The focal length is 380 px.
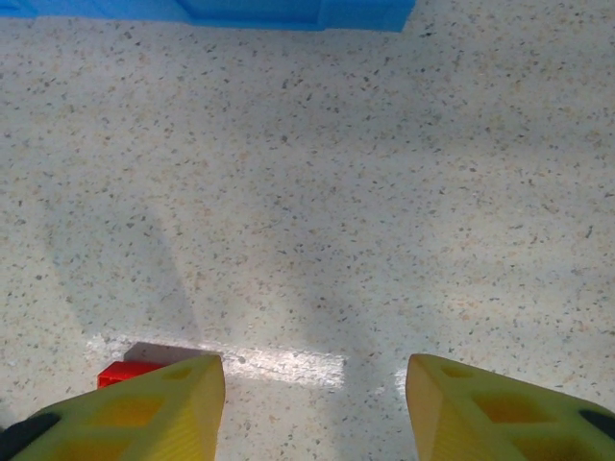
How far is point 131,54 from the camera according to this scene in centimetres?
22.3

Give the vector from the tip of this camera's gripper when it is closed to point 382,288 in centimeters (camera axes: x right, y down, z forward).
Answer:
(4.4, -0.1, 13.9)

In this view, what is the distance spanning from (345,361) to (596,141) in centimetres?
19.9

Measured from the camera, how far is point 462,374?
0.078 metres

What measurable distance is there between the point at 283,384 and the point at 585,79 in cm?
25.7

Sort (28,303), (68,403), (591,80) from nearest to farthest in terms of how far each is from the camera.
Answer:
(68,403)
(591,80)
(28,303)

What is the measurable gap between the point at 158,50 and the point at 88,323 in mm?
177

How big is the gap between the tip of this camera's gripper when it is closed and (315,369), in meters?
0.156

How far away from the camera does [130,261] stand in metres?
0.237

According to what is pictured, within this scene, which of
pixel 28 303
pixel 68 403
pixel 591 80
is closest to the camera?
pixel 68 403

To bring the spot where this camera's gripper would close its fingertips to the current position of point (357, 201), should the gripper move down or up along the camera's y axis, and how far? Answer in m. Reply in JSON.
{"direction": "up", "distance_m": 0.055}

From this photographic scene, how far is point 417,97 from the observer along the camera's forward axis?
21.9cm

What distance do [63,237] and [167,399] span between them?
0.703 ft

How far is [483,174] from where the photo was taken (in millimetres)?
223

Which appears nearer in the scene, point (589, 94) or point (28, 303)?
point (589, 94)

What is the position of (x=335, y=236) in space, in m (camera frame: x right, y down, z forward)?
(0.016, 0.001, 0.230)

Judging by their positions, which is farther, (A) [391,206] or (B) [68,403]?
(A) [391,206]

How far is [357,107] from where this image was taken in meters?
0.221

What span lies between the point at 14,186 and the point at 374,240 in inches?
8.95

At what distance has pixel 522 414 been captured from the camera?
0.227 feet

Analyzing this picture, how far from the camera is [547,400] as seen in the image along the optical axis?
6.6 cm

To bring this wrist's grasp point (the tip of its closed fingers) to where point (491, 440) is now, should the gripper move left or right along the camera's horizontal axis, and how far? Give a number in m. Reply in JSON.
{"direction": "right", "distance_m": 0.026}

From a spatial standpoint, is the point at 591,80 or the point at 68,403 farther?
the point at 591,80

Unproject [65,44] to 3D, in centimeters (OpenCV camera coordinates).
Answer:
(-14.6, -11.4, 22.3)

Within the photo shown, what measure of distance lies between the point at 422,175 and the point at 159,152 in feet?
0.522

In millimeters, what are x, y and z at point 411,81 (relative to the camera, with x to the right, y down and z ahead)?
(60, -89, 218)

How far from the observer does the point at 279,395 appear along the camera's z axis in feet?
0.796
